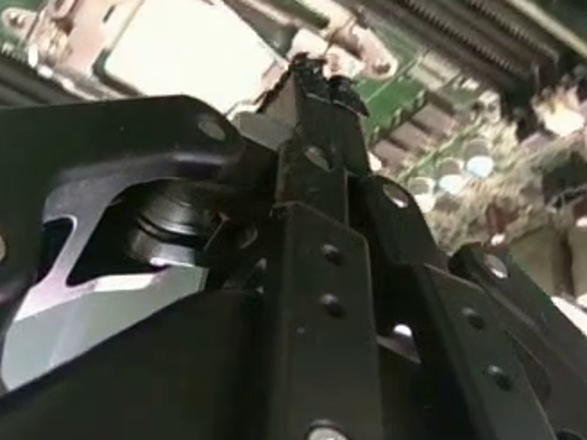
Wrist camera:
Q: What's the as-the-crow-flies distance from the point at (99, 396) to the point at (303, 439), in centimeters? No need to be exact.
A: roughly 2 centimetres
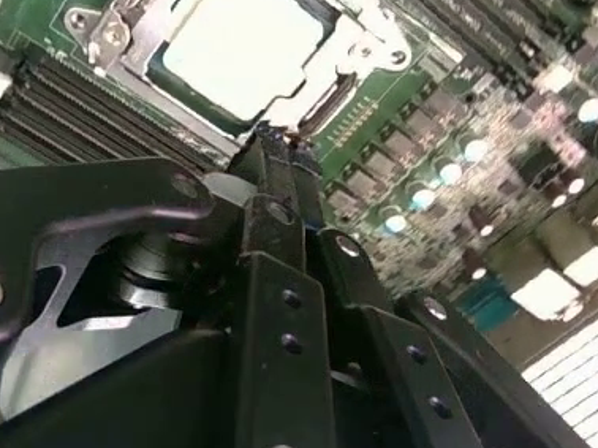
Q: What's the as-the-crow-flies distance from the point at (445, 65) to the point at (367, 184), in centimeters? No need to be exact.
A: roughly 5 centimetres
